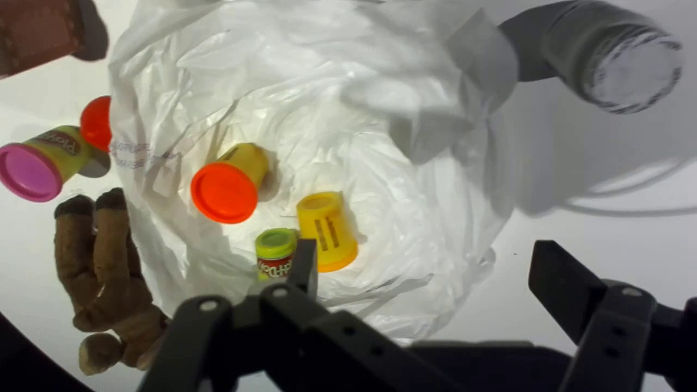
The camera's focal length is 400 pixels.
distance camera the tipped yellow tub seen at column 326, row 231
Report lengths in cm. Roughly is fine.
Looks like 33 centimetres.
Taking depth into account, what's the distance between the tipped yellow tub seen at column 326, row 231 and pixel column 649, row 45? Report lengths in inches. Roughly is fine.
It's about 9 inches.
